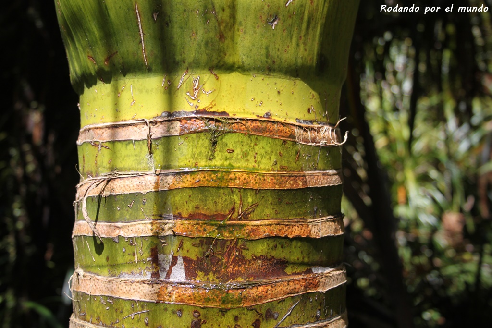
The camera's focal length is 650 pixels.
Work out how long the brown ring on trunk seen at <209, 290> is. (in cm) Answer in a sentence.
Tip to tip, the brown ring on trunk seen at <209, 290> measures about 17.0cm.

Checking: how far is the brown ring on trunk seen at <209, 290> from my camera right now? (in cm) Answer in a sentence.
The distance from the camera to the brown ring on trunk seen at <209, 290> is 40.2cm.

